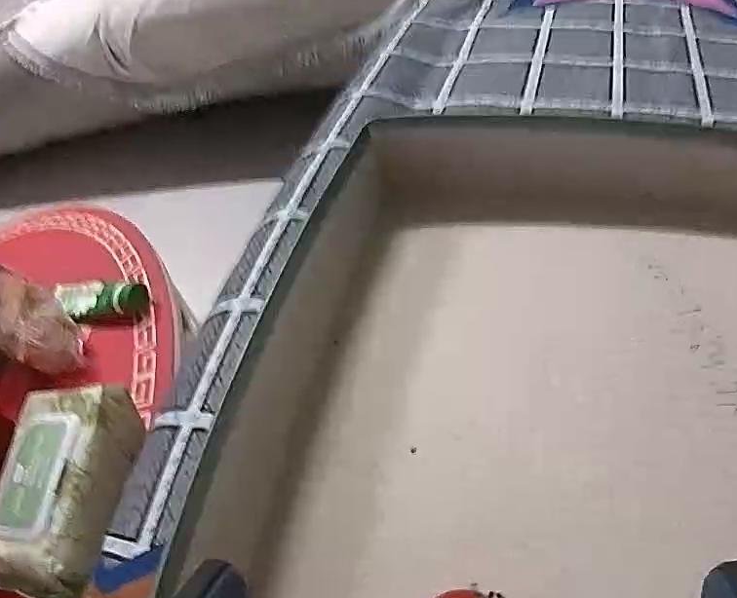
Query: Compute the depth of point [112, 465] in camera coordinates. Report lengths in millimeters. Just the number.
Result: 388
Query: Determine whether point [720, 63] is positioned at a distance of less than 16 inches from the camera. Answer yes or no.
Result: Yes
